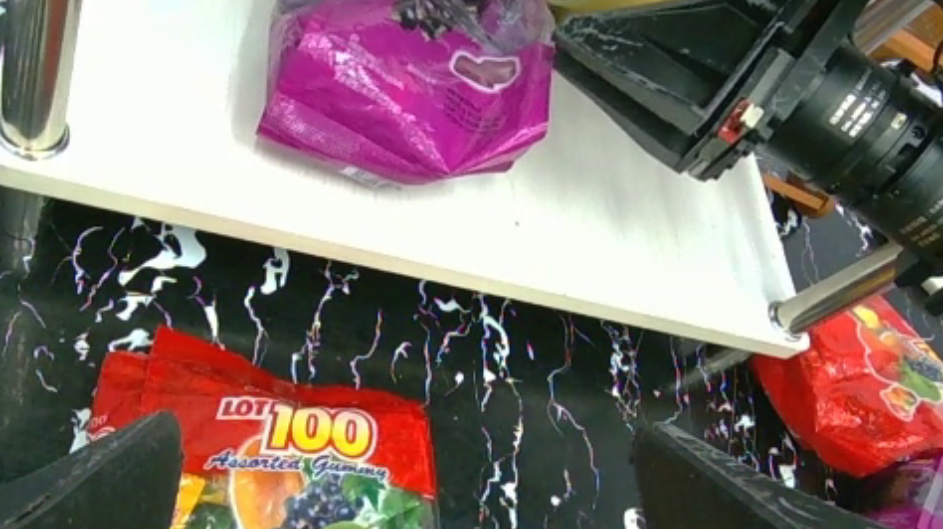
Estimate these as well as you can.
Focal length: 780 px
[request] What lateral offset separates the purple bag at column 408, row 50 from the gripper's fingertips?
[reply] 0.006 m left
[request] How far does the hand need to go straight ahead to be even with the purple bag at column 408, row 50?
[reply] Approximately 0.250 m
